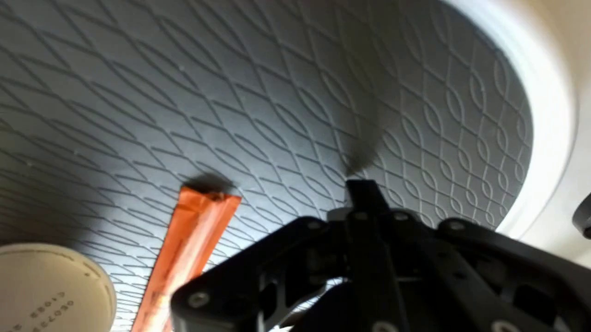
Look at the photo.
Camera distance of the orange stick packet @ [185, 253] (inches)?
6.8in
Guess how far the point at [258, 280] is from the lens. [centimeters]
9.4cm
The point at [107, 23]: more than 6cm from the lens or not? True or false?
true
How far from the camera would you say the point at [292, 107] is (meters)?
0.136m
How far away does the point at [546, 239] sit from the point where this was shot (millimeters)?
355mm
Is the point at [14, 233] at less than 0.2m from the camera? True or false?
true
